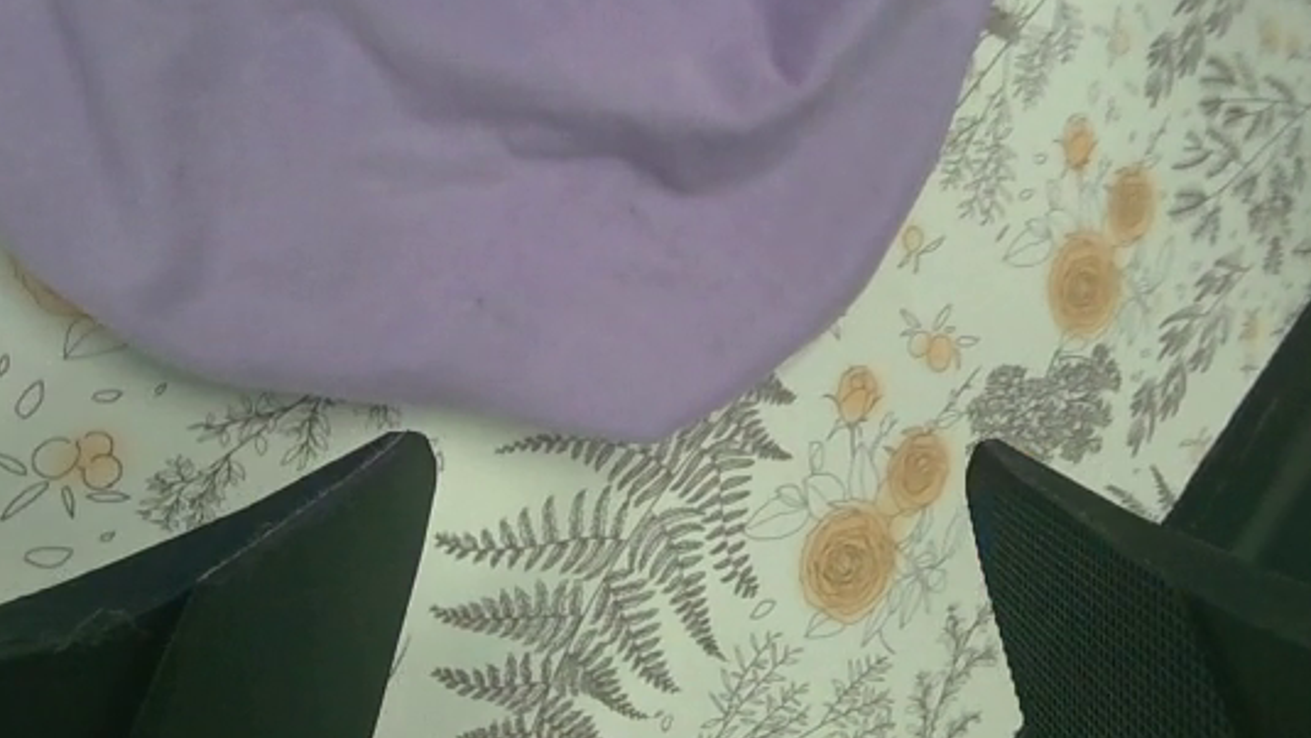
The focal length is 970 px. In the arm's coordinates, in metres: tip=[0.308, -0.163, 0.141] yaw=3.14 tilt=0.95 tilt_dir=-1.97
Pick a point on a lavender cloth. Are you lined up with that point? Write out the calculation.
Lavender cloth: at (483, 77)
Spot straight below the gripper: (484, 397)
Error right in the picture ~ 0.000 m
Error up in the picture ~ 0.083 m
Picture right, in the arm's axes = (cos(yaw), sin(yaw)) = (cos(3.14), sin(3.14)) = (-1.000, 0.002)
Picture up, in the arm's axes = (-sin(yaw), cos(yaw)) = (-0.002, -1.000)
Move = error right * picture right + error up * picture up = 0.000 * (-1.000, 0.002) + 0.083 * (-0.002, -1.000) = (0.000, -0.083) m
Target = tip + move = (0.308, -0.163) + (0.000, -0.083) = (0.308, -0.246) m
Length of the move = sqrt(0.000**2 + (-0.083)**2) = 0.083 m
Lined up (within 0.02 m)? 0.083 >= 0.02, so no
